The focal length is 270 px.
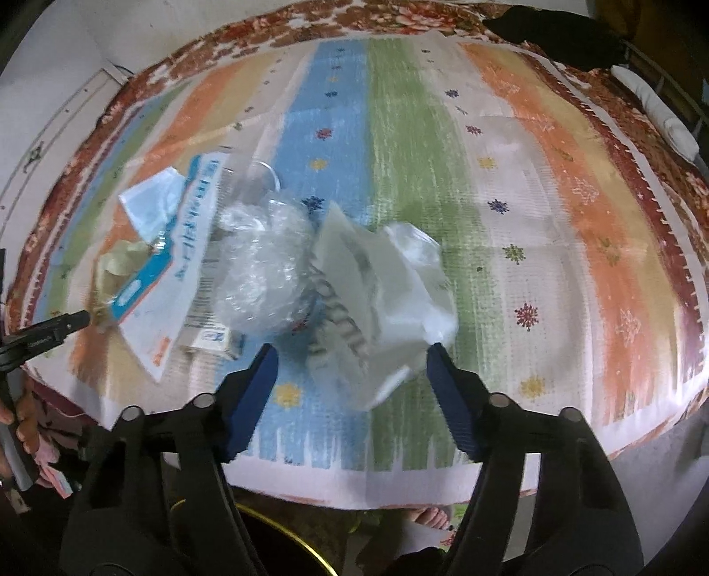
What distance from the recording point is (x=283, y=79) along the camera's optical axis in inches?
16.04

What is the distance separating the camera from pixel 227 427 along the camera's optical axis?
6.5cm

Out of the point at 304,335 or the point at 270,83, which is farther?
the point at 270,83

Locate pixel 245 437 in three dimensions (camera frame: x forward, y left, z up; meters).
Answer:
(0.070, 0.033, -0.049)

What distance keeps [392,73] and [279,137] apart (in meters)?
0.24

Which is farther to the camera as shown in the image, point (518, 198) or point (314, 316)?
point (518, 198)

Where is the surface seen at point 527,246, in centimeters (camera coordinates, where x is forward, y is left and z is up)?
(21.7, -16.5, 3.2)

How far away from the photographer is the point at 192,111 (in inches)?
16.82

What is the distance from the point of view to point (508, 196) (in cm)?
24.2

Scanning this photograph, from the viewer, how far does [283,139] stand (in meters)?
0.32

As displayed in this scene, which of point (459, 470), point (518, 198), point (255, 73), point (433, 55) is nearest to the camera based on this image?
point (459, 470)

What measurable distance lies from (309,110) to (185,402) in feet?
1.30

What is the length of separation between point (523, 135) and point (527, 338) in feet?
0.91

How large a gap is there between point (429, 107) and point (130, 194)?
393 mm

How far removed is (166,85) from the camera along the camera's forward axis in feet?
1.94

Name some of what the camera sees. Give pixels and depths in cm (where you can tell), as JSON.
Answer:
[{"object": "small carton", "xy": [212, 340], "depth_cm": 18.3}, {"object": "white roll", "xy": [656, 110]}, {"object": "clear plastic ball", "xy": [261, 275]}, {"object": "crumpled white bag", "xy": [381, 292]}, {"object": "gold-rimmed dark bin", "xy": [283, 549]}]

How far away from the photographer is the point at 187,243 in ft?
0.56

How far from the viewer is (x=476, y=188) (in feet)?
0.82
